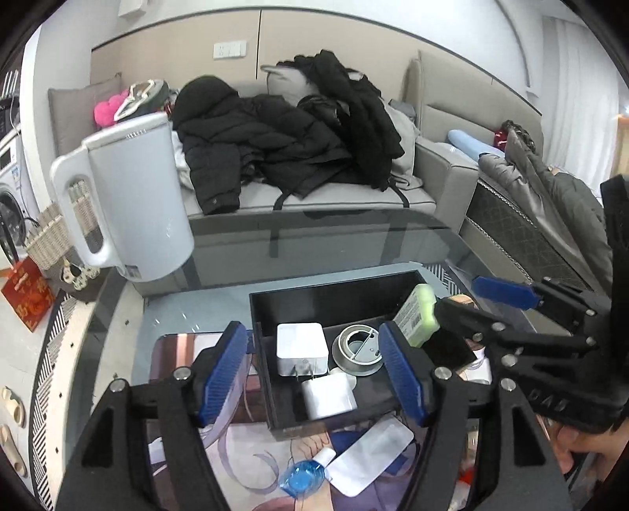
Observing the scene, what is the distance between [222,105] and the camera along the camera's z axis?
0.745 metres

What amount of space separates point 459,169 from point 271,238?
0.734m

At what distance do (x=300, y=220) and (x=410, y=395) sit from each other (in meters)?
0.412

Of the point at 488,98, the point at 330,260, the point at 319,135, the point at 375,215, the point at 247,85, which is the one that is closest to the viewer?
the point at 330,260

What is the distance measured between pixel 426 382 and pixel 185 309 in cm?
28.1

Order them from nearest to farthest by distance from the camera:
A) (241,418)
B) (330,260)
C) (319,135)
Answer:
(241,418), (330,260), (319,135)

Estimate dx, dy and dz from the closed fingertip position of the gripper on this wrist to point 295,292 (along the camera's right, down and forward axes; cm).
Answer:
(-1.5, -0.7, 8.1)

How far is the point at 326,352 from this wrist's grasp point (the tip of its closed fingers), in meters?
0.080

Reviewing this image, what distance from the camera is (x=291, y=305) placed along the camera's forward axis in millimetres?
221

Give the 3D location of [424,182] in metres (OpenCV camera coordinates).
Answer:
(0.451, -0.320, 0.866)

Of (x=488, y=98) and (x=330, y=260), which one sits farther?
(x=488, y=98)

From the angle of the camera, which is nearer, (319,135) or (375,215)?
(375,215)

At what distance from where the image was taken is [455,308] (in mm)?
126

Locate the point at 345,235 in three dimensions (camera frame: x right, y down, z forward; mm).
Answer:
(58, -46, 427)

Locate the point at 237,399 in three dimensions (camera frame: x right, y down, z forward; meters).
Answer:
(-0.070, 0.129, 0.191)

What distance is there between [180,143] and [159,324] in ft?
2.456

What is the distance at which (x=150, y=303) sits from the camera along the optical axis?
0.266 metres

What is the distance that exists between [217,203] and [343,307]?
0.493m

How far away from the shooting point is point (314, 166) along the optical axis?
71.7 cm

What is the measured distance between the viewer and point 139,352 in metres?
0.209

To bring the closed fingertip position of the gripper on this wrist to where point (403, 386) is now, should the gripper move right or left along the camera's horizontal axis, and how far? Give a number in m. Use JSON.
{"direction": "right", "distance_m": 0.035}

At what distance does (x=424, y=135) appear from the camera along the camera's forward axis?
1133 millimetres

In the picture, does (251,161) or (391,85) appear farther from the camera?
(391,85)

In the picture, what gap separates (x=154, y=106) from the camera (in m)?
0.720

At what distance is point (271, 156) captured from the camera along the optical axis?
73.5 cm

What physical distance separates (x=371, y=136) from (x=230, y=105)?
0.559 m

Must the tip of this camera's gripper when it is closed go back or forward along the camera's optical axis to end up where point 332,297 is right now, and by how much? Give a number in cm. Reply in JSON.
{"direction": "forward", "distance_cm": 9.8}
